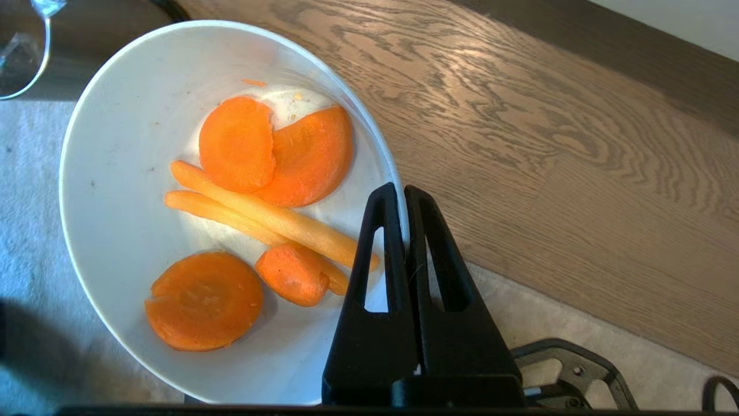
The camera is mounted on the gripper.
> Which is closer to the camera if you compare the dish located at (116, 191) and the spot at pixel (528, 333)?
dish located at (116, 191)
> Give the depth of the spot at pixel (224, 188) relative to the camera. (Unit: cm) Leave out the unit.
14.8
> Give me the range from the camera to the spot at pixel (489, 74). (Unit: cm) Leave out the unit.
67.2
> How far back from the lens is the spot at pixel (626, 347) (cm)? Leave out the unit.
78.1
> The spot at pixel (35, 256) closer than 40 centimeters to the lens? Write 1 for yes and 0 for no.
0
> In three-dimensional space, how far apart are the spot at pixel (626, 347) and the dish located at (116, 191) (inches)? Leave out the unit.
37.5
